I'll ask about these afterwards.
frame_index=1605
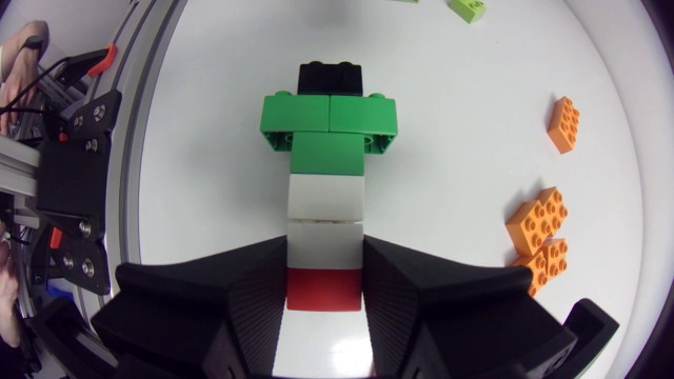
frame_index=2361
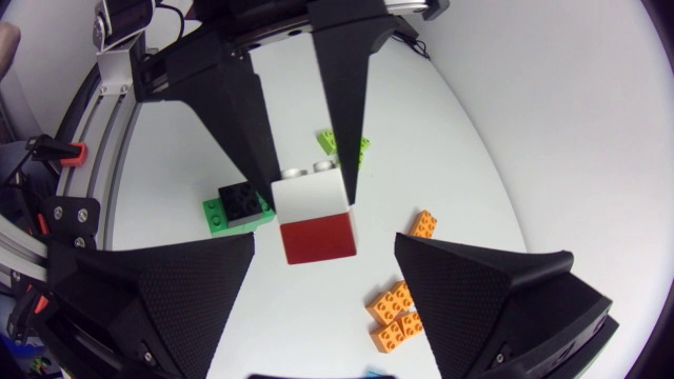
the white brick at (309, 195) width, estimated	1.8 cm
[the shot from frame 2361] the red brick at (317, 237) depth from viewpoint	10.1 cm
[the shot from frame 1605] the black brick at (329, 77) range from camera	11.8 cm
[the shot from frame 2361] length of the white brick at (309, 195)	3.1 cm
